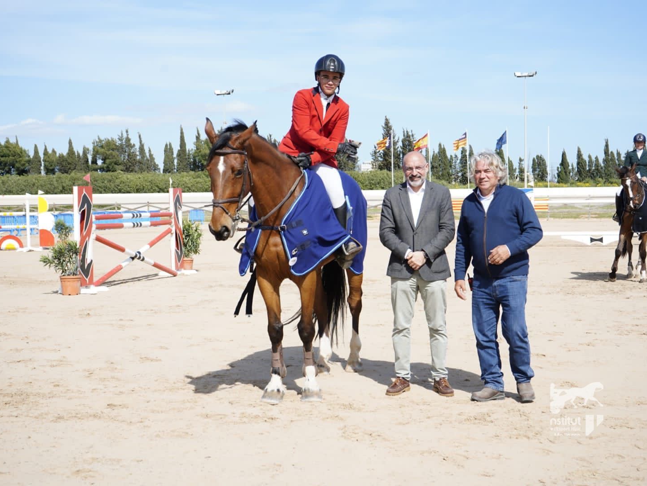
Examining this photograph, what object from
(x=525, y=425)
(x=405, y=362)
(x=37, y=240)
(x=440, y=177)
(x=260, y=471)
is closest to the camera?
(x=260, y=471)

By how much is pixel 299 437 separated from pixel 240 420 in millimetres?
638

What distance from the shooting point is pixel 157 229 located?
3318 centimetres

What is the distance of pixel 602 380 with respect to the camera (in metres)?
6.05

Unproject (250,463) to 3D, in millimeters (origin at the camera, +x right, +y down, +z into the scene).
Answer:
(-465, 1410, 4255)

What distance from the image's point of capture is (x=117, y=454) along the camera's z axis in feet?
14.5

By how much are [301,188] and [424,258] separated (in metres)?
1.26

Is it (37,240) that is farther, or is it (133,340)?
(37,240)

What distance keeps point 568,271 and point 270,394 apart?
1060 centimetres

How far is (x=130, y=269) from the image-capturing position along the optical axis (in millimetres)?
16377

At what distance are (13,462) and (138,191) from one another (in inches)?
2380

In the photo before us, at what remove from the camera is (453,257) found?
58.0ft

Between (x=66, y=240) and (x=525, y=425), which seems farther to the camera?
(x=66, y=240)

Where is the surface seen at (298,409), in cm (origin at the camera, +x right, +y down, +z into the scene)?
(-21, 139, 554)

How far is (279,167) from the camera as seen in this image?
19.1 feet

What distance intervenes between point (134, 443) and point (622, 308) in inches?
309

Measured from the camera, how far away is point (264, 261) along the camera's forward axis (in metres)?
5.84

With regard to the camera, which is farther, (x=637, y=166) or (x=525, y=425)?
(x=637, y=166)

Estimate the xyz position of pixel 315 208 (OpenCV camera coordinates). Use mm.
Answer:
(-70, -309, 5888)

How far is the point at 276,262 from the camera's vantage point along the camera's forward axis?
5801 mm

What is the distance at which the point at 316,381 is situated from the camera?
19.6 ft

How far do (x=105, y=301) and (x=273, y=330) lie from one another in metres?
6.36

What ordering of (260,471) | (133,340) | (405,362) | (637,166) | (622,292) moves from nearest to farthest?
(260,471), (405,362), (133,340), (622,292), (637,166)
